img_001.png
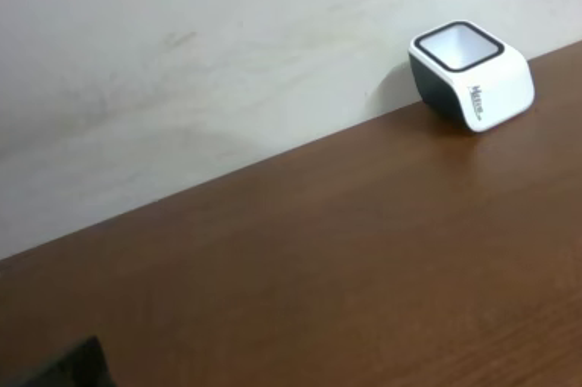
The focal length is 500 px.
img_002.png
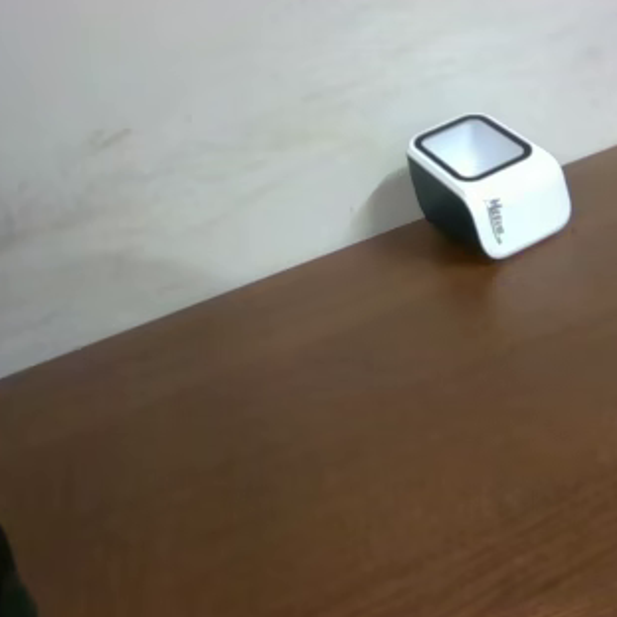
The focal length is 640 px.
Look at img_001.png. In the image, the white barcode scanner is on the right.
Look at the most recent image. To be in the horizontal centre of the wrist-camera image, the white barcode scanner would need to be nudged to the left.
